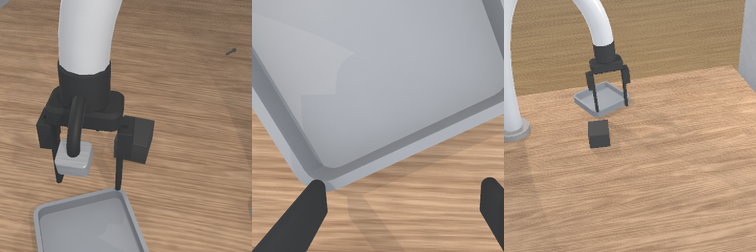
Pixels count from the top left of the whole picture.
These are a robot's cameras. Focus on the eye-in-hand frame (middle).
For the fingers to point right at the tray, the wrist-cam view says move up.
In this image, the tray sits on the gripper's left.
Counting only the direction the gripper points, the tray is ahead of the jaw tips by 2 cm.
